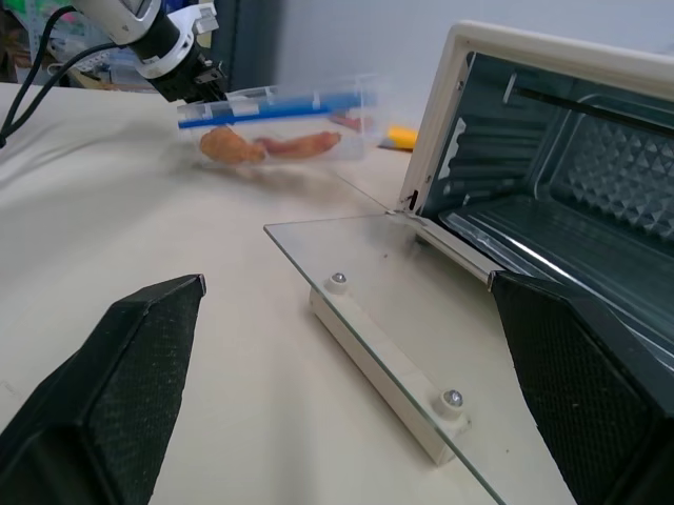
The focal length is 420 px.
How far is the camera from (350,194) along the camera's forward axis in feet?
1.568

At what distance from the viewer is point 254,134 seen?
42.4 centimetres

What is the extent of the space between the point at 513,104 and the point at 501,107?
0.057ft

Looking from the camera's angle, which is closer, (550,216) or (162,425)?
(162,425)

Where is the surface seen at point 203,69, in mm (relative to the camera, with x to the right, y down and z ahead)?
(-129, -185, 419)

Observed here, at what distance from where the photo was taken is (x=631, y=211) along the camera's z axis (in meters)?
0.418

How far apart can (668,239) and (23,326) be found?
0.528 meters

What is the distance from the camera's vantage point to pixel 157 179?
419 mm

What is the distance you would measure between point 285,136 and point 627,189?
0.353m

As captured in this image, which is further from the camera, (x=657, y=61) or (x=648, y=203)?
(x=648, y=203)

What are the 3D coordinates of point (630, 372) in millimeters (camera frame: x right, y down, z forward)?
(43, 18, 59)

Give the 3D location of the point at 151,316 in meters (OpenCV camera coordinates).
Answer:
(-0.032, 0.011, 0.072)

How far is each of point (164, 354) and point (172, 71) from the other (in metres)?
0.401

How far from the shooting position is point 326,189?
47.6 centimetres

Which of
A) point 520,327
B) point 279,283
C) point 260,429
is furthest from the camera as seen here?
point 279,283

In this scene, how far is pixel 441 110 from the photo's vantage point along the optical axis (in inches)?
12.71

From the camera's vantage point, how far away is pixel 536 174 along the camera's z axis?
0.455 metres

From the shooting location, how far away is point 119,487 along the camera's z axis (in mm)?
60

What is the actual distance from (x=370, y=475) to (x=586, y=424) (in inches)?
5.42

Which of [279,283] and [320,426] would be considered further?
[279,283]

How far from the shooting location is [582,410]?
0.067m

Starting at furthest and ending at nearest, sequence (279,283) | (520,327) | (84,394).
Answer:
(279,283)
(520,327)
(84,394)
